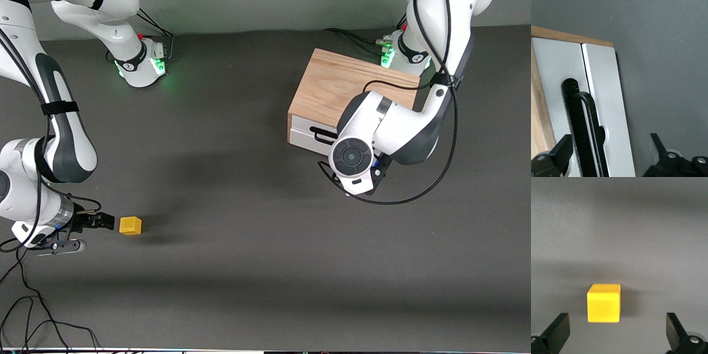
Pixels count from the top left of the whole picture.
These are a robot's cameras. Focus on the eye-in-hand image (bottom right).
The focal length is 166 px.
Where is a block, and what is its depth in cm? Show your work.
Location: (603, 303)
Edges: (587, 303), (620, 303)
Size in the image = 620 - 587 = 33 px
Real size ≈ 5.1 cm
Depth = focal length · real size / size in the image = 166 · 5.1 / 33 = 25.7 cm
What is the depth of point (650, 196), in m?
0.287
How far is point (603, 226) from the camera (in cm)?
29.3
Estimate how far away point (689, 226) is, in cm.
29.2
